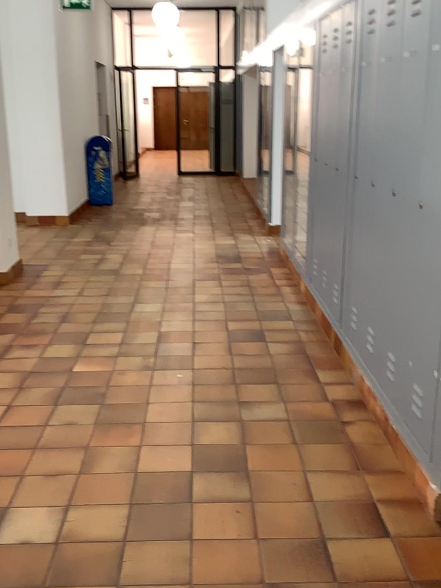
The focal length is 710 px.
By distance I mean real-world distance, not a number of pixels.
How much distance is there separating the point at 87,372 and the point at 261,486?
5.30 ft

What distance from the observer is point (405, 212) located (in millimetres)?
3139

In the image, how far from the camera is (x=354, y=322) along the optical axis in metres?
4.14

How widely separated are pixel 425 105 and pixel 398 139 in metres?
0.37

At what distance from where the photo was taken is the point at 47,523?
2.73m

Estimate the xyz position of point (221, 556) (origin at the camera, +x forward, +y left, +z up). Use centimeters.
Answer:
(254, 0, -94)

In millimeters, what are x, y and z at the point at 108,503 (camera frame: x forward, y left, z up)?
(2871, 458, -849)

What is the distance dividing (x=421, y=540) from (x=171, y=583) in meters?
0.94

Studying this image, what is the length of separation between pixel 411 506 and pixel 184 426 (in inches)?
47.3

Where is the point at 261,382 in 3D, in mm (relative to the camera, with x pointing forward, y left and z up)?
(4117, -237, -515)

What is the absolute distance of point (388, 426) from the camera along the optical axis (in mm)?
3462

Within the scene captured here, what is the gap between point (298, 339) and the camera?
485 cm

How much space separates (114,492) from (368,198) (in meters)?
2.00

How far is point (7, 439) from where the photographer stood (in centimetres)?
341

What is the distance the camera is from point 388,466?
126 inches

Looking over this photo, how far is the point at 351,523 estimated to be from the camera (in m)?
2.74

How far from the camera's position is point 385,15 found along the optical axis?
342 cm
